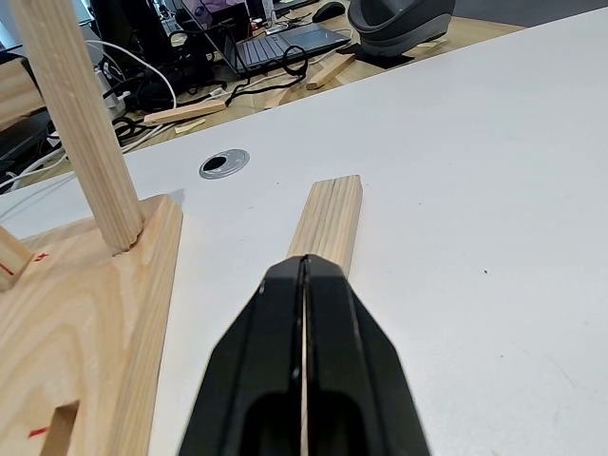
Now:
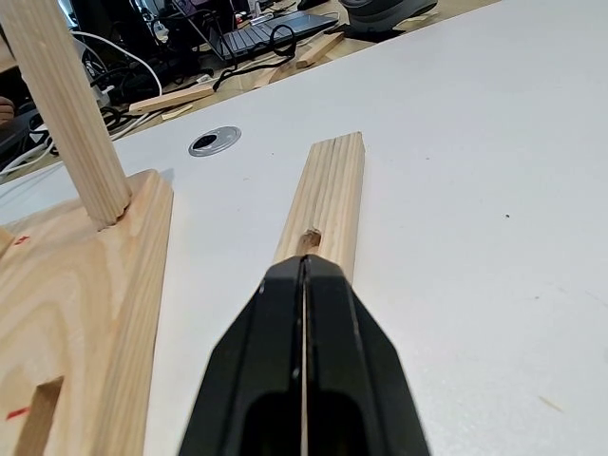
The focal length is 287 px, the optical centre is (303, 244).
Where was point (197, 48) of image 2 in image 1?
[211, 56]
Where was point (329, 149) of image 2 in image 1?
[328, 190]
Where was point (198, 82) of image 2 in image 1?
[211, 95]
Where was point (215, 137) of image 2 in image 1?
[224, 159]
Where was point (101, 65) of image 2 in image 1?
[118, 70]
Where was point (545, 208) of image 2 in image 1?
[521, 266]
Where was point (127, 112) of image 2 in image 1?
[142, 122]
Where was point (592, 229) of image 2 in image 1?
[561, 291]
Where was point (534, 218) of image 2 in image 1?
[510, 276]
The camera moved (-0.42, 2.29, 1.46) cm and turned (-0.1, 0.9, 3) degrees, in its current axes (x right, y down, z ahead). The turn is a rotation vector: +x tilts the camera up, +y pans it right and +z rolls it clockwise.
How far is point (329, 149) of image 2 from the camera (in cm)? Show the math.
Match in image 1: (328, 190)
Lens distortion: small
With the camera's turn undone = (328, 190) rotated by (0.1, -0.9, -3) degrees = (321, 188)
Parallax in y = 188 − 149 = 39 px
Pixels from centre = 188 − 244 = -56 px
Depth = (focal length × move down − pixels from centre × move ahead) / parallax = (287 × 2.29 − (-56) × 1.46) / 39 = (657.23 − (-81.76)) / 39 = 738.99 / 39 = 18.9 cm
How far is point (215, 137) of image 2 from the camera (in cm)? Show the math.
Match in image 1: (224, 159)
Lens distortion: small
With the camera's turn undone = (224, 159) rotated by (0.1, -0.9, -3) degrees = (215, 162)
Parallax in y = 162 − 137 = 25 px
Pixels from centre = 162 − 244 = -82 px
Depth = (focal length × move down − pixels from centre × move ahead) / parallax = (287 × 2.29 − (-82) × 1.46) / 25 = (657.23 − (-119.72)) / 25 = 776.95 / 25 = 31.1 cm
